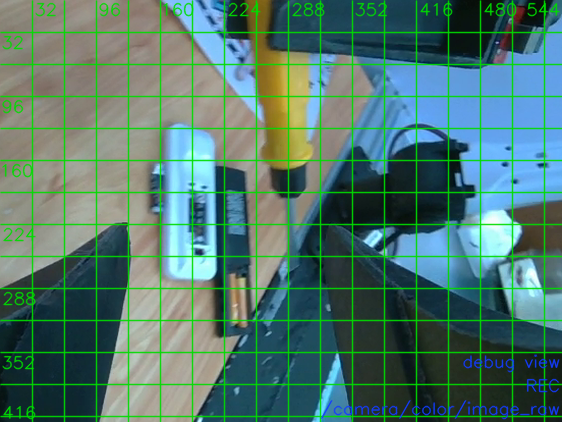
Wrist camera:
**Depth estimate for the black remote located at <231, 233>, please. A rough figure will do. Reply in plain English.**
Roughly 16 inches.

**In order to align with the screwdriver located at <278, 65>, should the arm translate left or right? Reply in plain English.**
Looks like right.

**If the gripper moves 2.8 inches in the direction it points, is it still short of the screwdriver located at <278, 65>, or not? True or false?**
false

